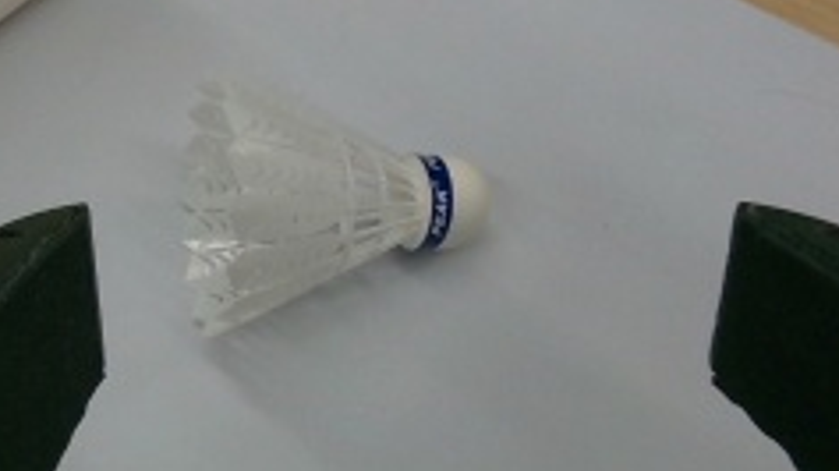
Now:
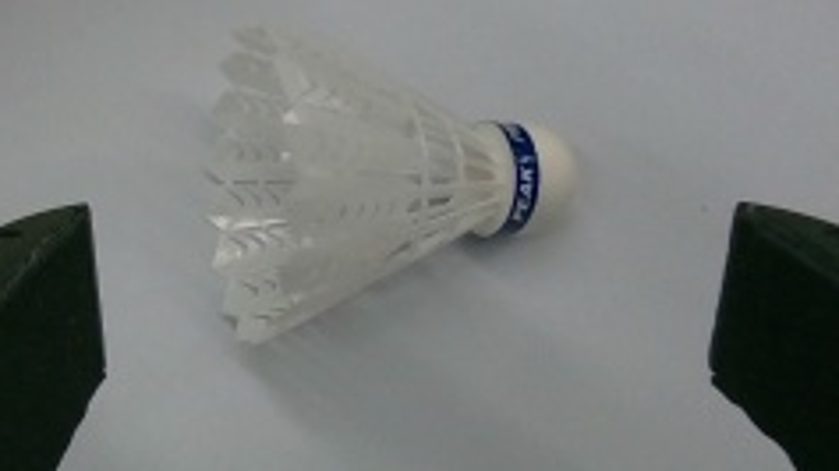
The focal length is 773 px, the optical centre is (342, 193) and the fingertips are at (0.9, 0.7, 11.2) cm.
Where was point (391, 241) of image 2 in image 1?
[329, 252]
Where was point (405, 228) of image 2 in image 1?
[339, 241]
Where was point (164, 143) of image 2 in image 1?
[144, 180]
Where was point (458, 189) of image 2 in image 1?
[383, 209]
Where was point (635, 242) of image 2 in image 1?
[544, 254]
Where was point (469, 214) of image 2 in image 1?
[394, 229]
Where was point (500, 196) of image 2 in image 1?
[421, 214]
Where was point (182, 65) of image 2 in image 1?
[159, 115]
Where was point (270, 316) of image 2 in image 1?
[233, 320]
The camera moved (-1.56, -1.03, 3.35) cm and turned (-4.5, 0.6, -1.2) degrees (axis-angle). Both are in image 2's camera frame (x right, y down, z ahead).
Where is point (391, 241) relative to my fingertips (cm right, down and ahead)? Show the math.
Same point in image 1: (329, 252)
Lens distortion: small
Corrected for the turn = (329, 252) rotated by (4.5, -0.6, 1.2) degrees = (320, 191)
Parallax in x = 320 - 391 = -71 px
Pixels from centre = 320 - 342 = -22 px
Depth = (focal length * move right - pixels from centre * move ahead) / parallax = (773 * (-1.56) - (-22) * 3.35) / (-71) = (-1205.88 - (-73.7)) / (-71) = -1132.18 / (-71) = 15.9 cm
Right of the camera = (x - centre x) * depth / focal length = (391 - 342) * 15.9 / 773 = 1.0 cm
Down from the camera = (y - centre y) * depth / focal length = (241 - 193) * 15.9 / 773 = 1.0 cm
From the fingertips = (right, down, depth) - fingertips = (1.0, 1.0, 15.9) - (0.9, 0.7, 11.2) = (0.1, 0.3, 4.7) cm
Between the fingers? no
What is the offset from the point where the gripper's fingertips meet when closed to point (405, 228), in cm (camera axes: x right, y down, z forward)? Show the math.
Same point in image 1: (339, 241)
Lens distortion: small
Corrected for the turn = (339, 241) rotated by (4.5, -0.6, 1.2) degrees = (331, 180)
Parallax in x = 331 - 405 = -74 px
Pixels from centre = 331 - 342 = -11 px
Depth = (focal length * move right - pixels from centre * move ahead) / parallax = (773 * (-1.56) - (-11) * 3.35) / (-74) = (-1205.88 - (-36.85)) / (-74) = -1169.03 / (-74) = 15.8 cm
Right of the camera = (x - centre x) * depth / focal length = (405 - 342) * 15.8 / 773 = 1.3 cm
Down from the camera = (y - centre y) * depth / focal length = (228 - 193) * 15.8 / 773 = 0.7 cm
From the fingertips = (right, down, depth) - fingertips = (1.3, 0.7, 15.8) - (0.9, 0.7, 11.2) = (0.4, 0.0, 4.6) cm
Between the fingers? no
